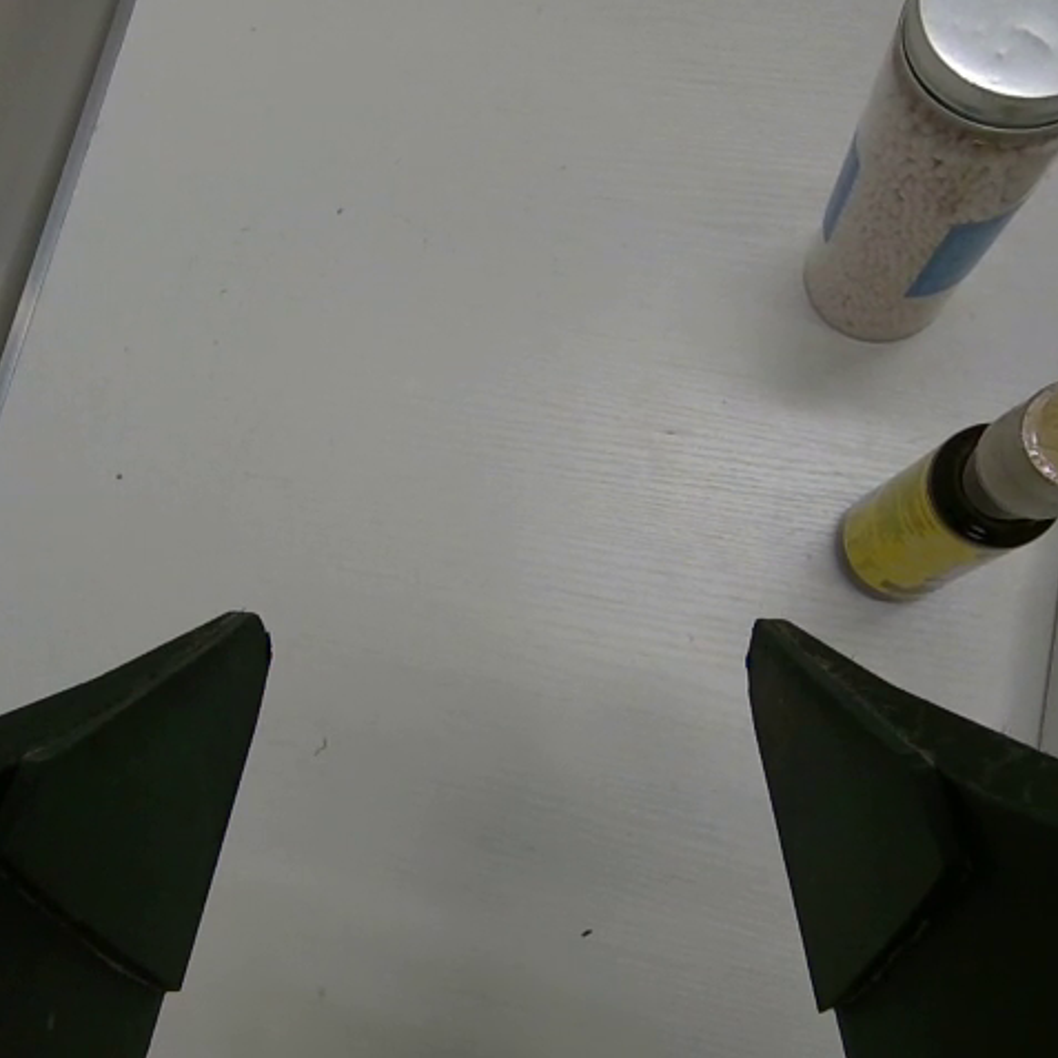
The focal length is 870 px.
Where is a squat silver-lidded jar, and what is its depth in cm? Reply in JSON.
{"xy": [990, 80], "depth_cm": 21.9}
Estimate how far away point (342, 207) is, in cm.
39.9
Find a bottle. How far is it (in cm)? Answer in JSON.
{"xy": [985, 495], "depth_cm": 22.2}
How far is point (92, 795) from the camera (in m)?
0.093
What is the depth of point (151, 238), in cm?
40.9
